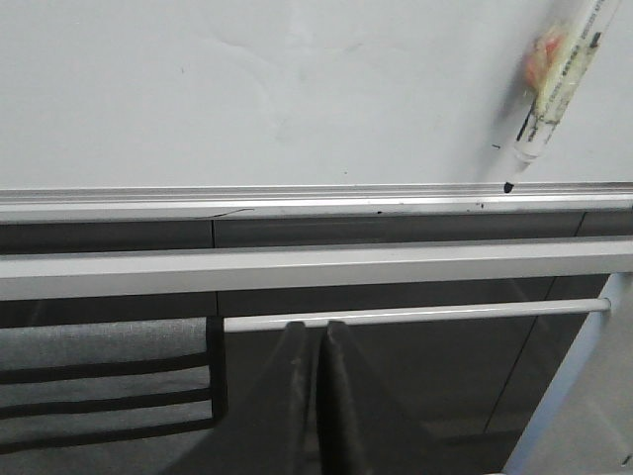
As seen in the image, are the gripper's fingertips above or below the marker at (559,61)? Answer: The gripper's fingertips appear below the marker at (559,61) in the image.
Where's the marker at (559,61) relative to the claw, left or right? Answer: I'd say right.
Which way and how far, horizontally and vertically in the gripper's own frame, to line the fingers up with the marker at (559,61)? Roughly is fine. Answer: You'd move 12 cm right and 6 cm up.
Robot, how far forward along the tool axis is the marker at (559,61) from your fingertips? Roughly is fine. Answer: 15 cm forward.
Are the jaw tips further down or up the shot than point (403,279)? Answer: In the shot, the jaw tips appear further down.
